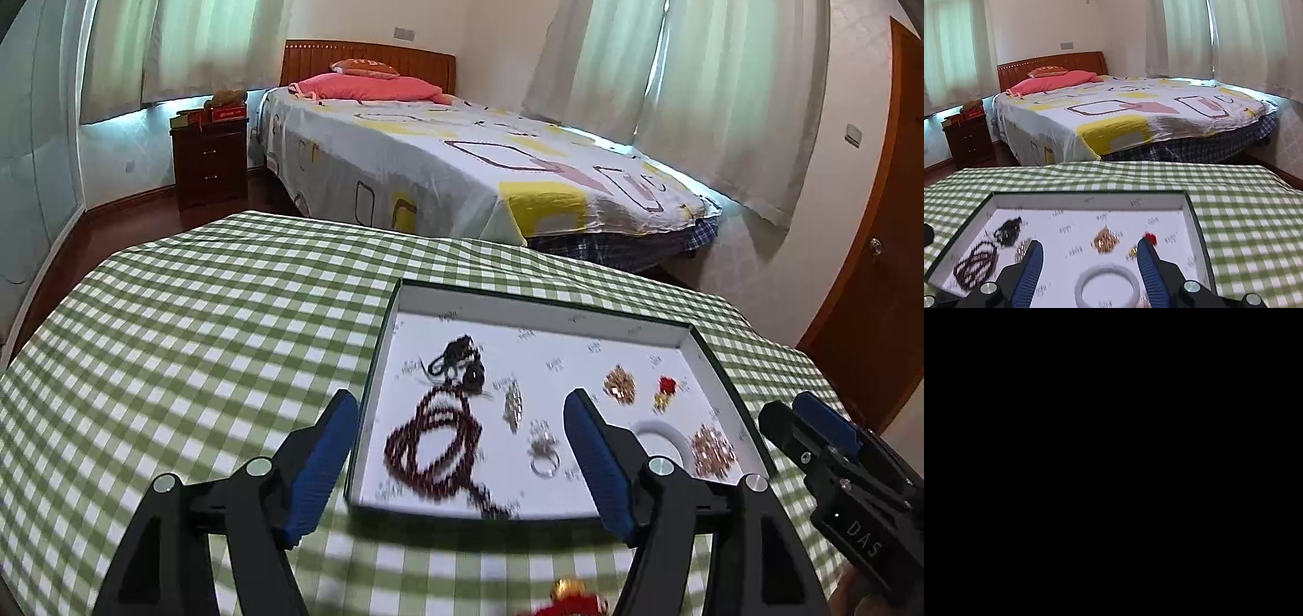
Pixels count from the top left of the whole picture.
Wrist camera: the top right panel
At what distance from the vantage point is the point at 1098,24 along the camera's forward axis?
2696mm

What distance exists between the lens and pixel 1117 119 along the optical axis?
61.7 centimetres

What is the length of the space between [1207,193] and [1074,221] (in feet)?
0.753

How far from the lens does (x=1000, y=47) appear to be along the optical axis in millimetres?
2101

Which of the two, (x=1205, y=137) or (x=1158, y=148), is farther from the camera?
(x=1205, y=137)

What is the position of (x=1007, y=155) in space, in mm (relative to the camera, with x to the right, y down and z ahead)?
(-1052, -12, 2026)

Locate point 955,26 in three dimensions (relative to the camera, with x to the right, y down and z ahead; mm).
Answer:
(-1612, -1494, 1629)

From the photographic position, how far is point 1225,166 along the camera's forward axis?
51.1 cm

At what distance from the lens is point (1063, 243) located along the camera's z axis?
273 mm

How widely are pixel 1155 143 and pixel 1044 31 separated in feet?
8.061

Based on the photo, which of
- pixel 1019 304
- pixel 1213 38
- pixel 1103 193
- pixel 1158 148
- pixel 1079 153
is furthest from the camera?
pixel 1213 38

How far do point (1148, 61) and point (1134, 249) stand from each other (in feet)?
7.151

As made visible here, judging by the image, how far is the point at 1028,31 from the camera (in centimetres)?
222.9

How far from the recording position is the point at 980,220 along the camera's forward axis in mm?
302

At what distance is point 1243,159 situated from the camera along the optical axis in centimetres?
152.4

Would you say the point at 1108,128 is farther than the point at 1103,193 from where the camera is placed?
Yes

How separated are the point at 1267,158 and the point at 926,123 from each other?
3229 millimetres
